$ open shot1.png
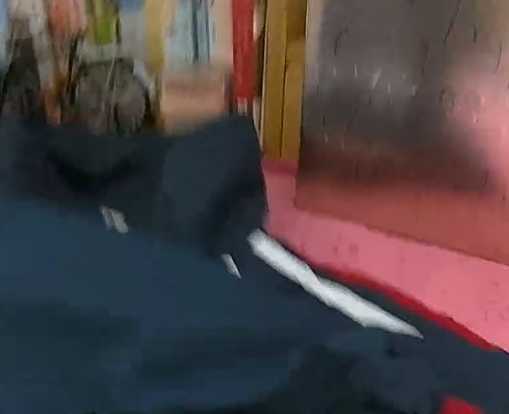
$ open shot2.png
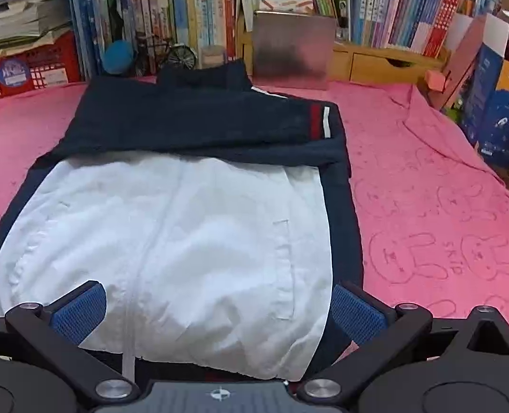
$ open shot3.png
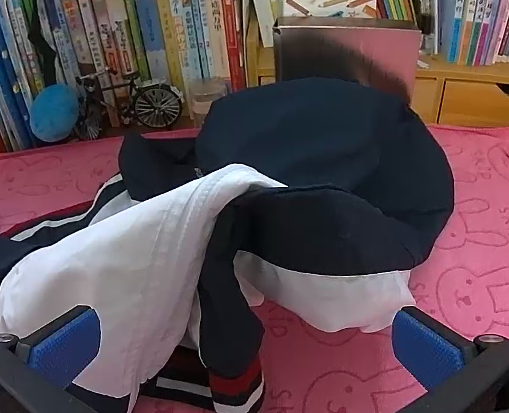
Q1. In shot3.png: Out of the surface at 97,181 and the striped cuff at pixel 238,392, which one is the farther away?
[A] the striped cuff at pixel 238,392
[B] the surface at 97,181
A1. B

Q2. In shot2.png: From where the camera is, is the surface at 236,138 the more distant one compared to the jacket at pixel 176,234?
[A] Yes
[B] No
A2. A

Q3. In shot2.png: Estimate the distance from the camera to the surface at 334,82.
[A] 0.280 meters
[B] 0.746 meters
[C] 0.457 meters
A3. B

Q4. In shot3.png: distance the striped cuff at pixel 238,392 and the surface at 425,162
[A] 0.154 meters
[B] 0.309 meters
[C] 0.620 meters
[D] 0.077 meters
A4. B

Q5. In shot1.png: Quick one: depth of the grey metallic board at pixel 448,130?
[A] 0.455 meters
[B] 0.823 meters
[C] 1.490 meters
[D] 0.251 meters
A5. D

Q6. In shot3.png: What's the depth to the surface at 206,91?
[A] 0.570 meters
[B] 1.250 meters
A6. A

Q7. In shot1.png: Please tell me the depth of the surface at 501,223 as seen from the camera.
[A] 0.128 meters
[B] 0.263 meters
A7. B

